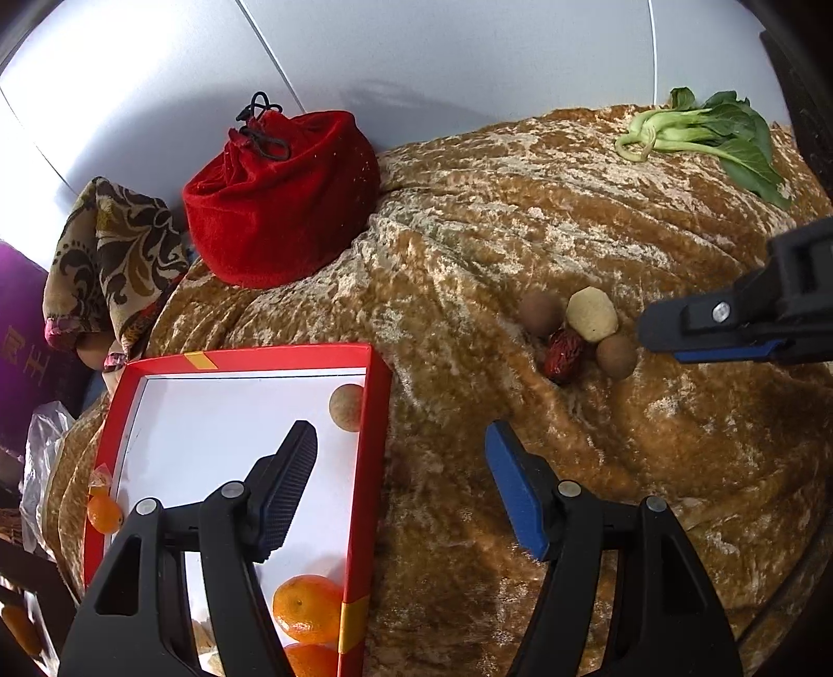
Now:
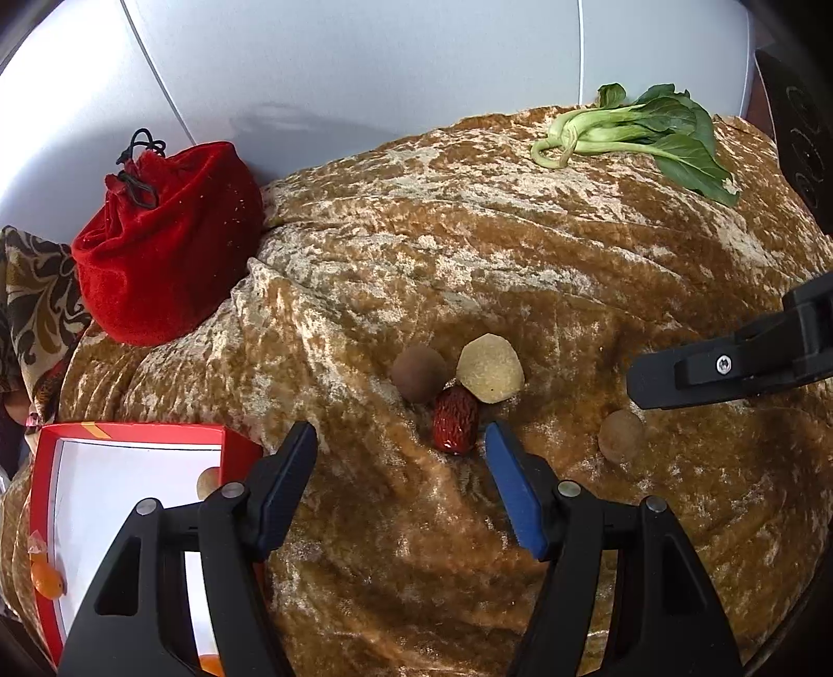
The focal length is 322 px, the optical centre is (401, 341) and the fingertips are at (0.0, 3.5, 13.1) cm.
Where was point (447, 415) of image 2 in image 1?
[558, 350]
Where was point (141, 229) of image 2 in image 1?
[274, 176]
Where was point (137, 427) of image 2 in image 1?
[259, 352]
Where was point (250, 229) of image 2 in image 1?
[373, 189]
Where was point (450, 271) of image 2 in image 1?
[557, 237]
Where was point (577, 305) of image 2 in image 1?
[657, 276]
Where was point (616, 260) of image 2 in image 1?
[687, 241]
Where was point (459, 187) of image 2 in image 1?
[558, 170]
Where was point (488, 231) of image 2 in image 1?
[587, 208]
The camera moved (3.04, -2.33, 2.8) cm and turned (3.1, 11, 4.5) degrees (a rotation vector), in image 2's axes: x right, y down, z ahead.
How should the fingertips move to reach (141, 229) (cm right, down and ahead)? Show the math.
Match in image 1: (274, 176)
Lens distortion: too large to triangulate
Depth by eye ~ 13.4 cm
Right of the camera ~ -15.2 cm
Down from the camera ~ -6.6 cm
From the fingertips = (right, down, depth) - fingertips = (-15.2, -6.6, 13.4) - (0.0, 3.5, 13.1) = (-15.2, -10.1, 0.3) cm
Between the fingers? no
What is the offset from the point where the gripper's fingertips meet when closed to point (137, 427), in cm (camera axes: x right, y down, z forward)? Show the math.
Match in image 1: (259, 352)
Lens distortion: too large to triangulate
Depth by eye ~ 12.2 cm
Right of the camera ~ -13.9 cm
Down from the camera ~ 4.5 cm
From the fingertips = (right, down, depth) - fingertips = (-13.9, 4.5, 12.2) - (0.0, 3.5, 13.1) = (-13.9, 1.0, -0.9) cm
Between the fingers? no
